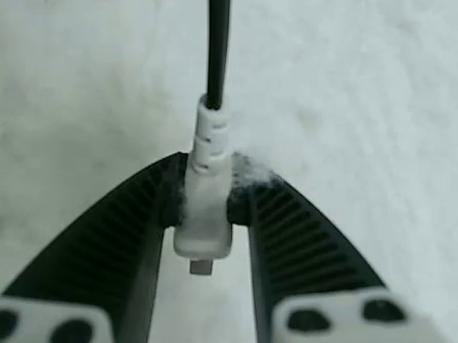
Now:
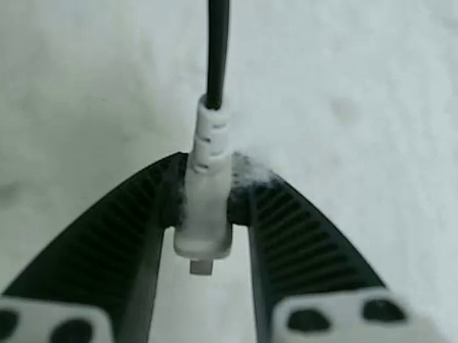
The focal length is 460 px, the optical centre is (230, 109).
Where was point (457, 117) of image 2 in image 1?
[418, 115]
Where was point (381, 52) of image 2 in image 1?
[339, 59]
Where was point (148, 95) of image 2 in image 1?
[119, 121]
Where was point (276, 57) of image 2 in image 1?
[239, 73]
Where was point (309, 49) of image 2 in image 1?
[269, 63]
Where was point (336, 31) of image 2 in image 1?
[294, 43]
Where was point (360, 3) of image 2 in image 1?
[314, 14]
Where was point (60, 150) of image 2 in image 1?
[39, 182]
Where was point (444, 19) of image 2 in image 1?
[396, 23]
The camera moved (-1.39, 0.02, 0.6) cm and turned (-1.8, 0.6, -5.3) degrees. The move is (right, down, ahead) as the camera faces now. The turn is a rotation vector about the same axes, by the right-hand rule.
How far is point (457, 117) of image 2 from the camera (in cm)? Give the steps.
Same point in image 1: (418, 115)
Lens distortion: small
Without the rotation = (418, 115) rotated by (1.8, -0.6, 5.3) degrees = (412, 118)
Disparity in x = 412 - 457 = -45 px
Pixels from centre = 412 - 230 = 182 px
Depth = (focal length × move right - pixels from centre × move ahead) / disparity = (460 × (-1.39) - 182 × 0.6) / (-45) = (-639.4 - 109.2) / (-45) = -748.6 / (-45) = 16.6 cm
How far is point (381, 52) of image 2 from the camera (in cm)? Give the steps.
Same point in image 1: (339, 59)
Lens distortion: small
Without the rotation = (339, 59) rotated by (1.8, -0.6, 5.3) degrees = (339, 55)
Disparity in x = 339 - 381 = -42 px
Pixels from centre = 339 - 230 = 109 px
Depth = (focal length × move right - pixels from centre × move ahead) / disparity = (460 × (-1.39) - 109 × 0.6) / (-42) = (-639.4 - 65.4) / (-42) = -704.8 / (-42) = 16.8 cm
